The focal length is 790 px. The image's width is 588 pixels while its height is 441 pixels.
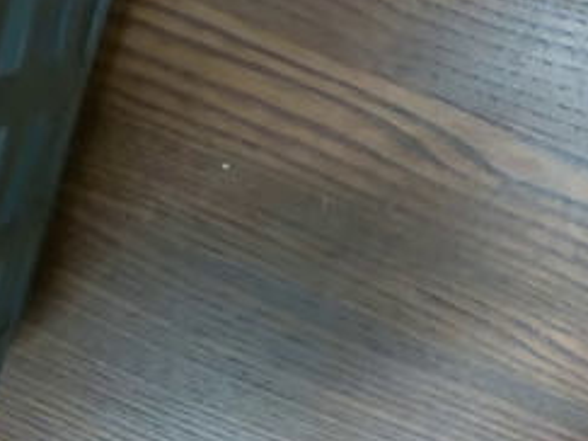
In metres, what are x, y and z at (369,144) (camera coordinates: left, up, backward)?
(-0.023, 0.023, -0.238)

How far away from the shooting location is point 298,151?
241 mm

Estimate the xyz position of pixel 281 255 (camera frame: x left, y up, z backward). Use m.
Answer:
(0.003, -0.011, -0.249)

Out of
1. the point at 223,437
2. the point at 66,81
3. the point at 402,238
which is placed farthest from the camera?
the point at 223,437

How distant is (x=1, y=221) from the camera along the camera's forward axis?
0.665ft

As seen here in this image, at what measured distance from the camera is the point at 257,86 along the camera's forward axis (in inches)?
9.38

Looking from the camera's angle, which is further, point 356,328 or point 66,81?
point 356,328

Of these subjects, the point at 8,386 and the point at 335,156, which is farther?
the point at 8,386

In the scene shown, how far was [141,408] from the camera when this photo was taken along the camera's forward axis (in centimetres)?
26.7

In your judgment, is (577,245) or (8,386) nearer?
(577,245)

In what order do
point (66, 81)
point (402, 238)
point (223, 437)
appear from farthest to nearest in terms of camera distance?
point (223, 437) > point (402, 238) > point (66, 81)

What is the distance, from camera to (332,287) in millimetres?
249

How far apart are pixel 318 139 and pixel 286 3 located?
4.1 centimetres

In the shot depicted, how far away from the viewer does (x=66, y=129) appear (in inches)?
9.30

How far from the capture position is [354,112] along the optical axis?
0.775ft

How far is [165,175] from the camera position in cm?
24.8

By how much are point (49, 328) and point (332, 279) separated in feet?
0.311

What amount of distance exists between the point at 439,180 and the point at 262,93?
60 millimetres

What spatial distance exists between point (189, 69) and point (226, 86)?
12mm

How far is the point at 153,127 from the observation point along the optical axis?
246 millimetres

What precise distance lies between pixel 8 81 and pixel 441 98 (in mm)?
120

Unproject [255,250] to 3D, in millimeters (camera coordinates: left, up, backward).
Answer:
(12, -9, -250)

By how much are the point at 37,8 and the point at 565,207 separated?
0.512ft
